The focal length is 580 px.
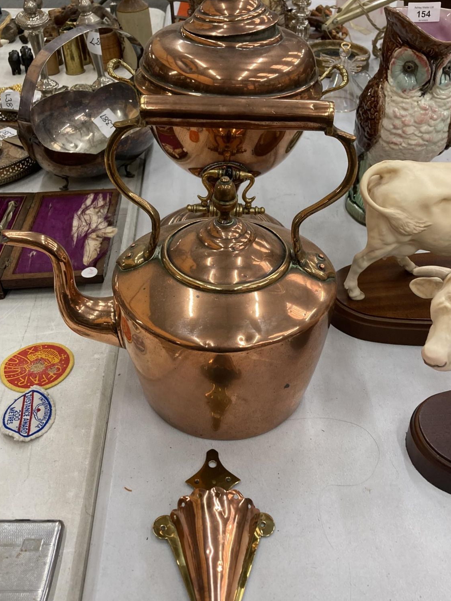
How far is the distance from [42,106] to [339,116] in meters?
0.77

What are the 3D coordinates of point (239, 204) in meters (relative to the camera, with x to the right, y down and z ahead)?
(0.02, -0.12, 0.72)

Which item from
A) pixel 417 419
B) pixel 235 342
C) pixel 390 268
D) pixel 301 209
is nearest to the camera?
pixel 235 342

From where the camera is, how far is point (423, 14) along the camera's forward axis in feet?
3.17

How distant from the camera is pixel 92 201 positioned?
1.20 metres

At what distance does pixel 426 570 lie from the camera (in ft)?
2.29

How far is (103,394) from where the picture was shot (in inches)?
34.8

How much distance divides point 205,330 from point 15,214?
27.1 inches

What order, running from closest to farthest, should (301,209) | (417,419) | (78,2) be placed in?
1. (417,419)
2. (301,209)
3. (78,2)

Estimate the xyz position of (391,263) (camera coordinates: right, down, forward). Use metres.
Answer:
(0.29, -0.07, 1.03)

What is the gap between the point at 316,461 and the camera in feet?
2.64

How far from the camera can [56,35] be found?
6.12 ft

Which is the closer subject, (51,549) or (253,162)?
(51,549)

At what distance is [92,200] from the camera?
1.20m

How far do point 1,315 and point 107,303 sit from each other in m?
0.34

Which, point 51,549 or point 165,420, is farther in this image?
point 165,420

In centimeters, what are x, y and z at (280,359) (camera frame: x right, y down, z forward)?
(6, 7, 69)

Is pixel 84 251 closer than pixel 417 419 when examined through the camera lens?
No

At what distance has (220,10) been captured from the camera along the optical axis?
0.78 metres

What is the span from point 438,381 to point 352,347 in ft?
0.46

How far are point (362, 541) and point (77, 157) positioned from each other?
35.0 inches

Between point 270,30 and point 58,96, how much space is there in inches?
27.5

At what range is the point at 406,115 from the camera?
970mm
